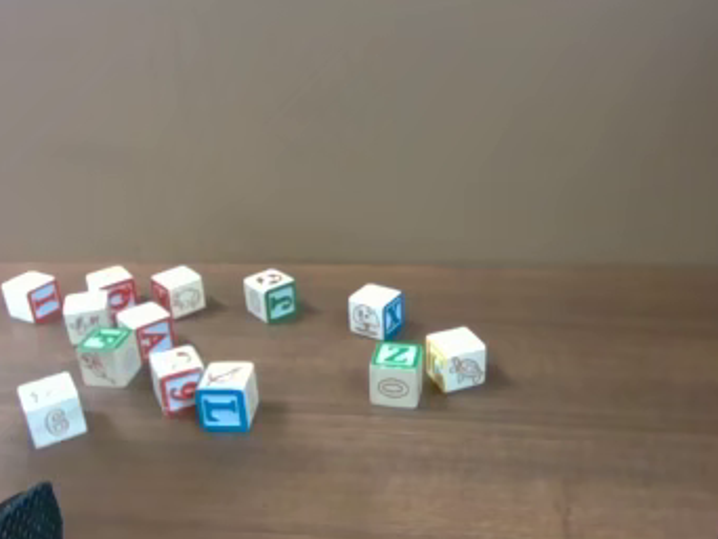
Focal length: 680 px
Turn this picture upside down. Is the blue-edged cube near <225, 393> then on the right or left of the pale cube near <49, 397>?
Left.
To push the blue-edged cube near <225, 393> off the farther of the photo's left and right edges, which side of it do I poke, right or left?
Left.
